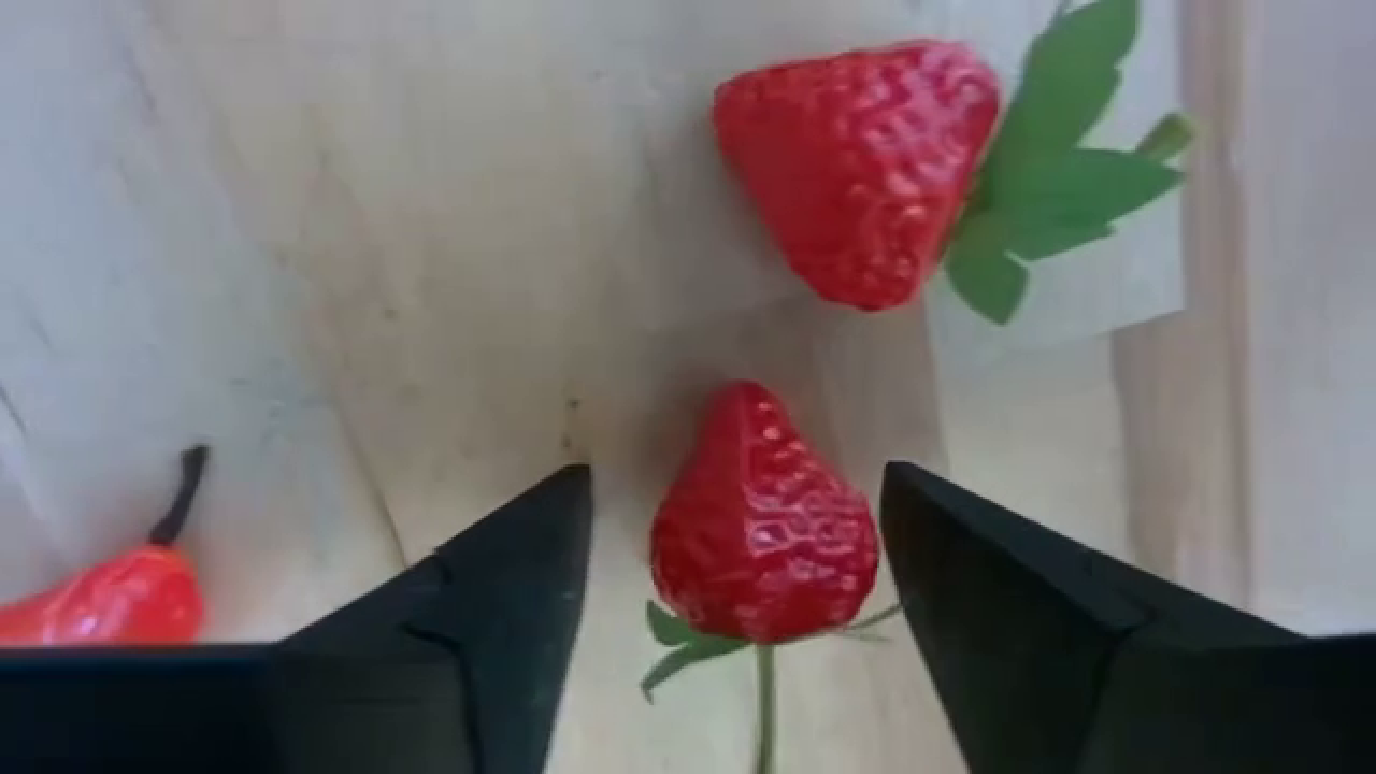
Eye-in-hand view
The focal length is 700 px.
How wide should I open the fingers to get around the strawberry at 852,130?

Just about 2.6 centimeters.

distance camera the strawberry at 852,130

I'd say 7.5 centimeters.

